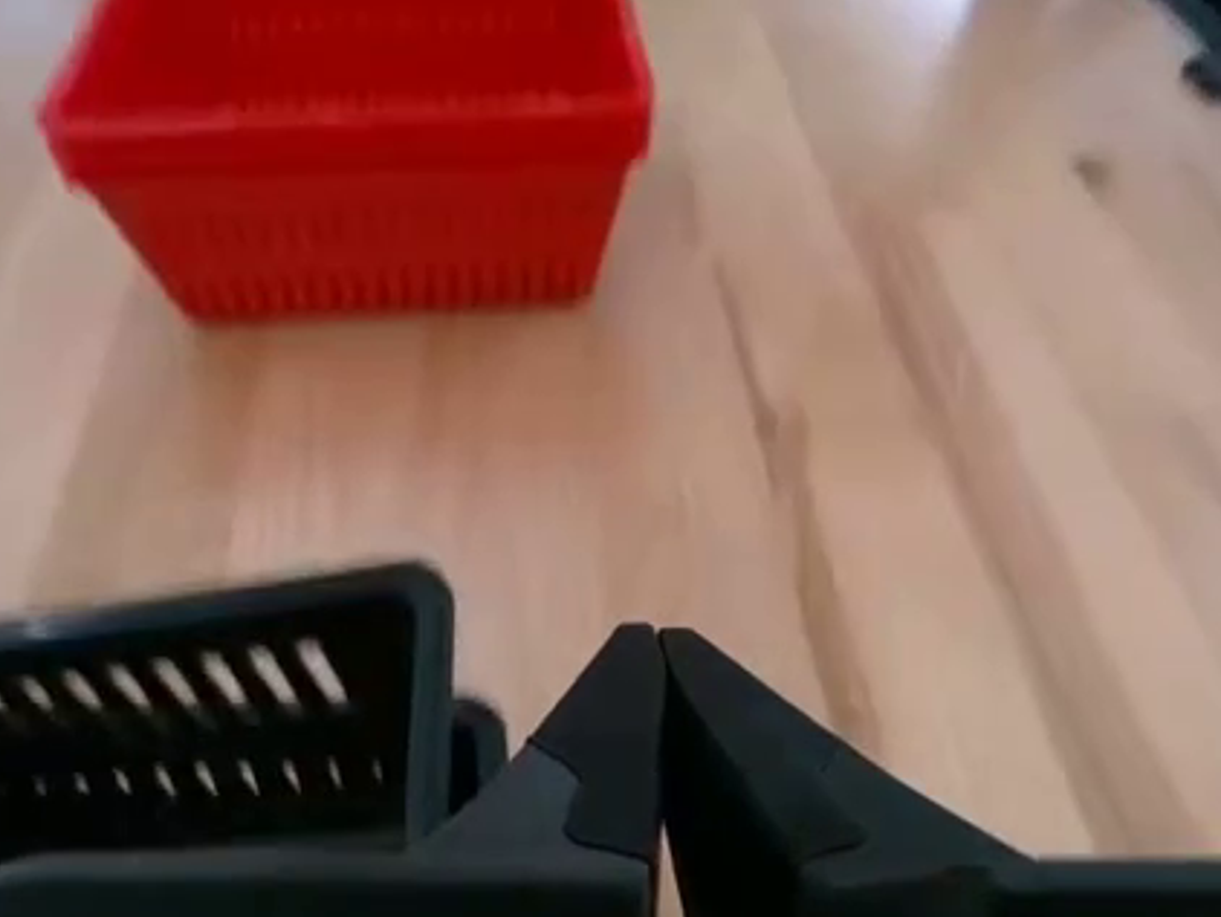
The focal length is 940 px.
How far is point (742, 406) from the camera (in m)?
0.264
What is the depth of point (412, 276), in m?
0.276
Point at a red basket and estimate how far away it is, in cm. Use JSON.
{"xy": [345, 146], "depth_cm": 23.5}
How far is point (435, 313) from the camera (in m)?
0.289
